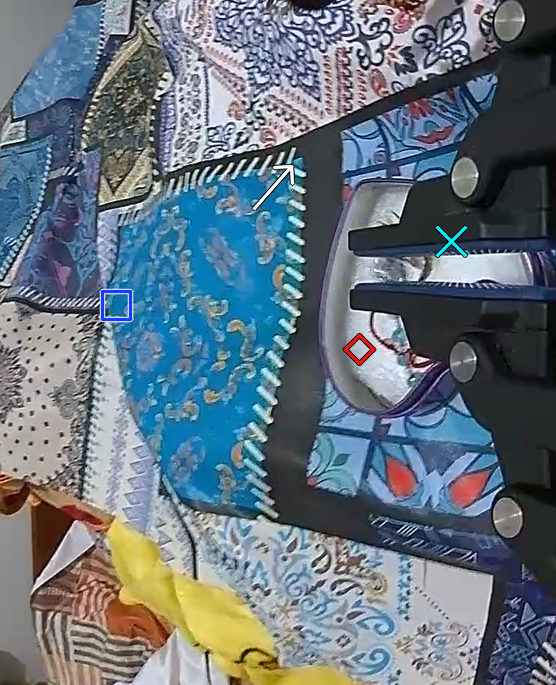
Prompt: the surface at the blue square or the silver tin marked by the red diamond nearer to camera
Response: The silver tin marked by the red diamond

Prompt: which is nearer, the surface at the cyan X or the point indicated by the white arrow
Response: The surface at the cyan X

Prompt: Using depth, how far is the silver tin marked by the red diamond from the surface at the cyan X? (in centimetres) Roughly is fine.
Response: 14cm

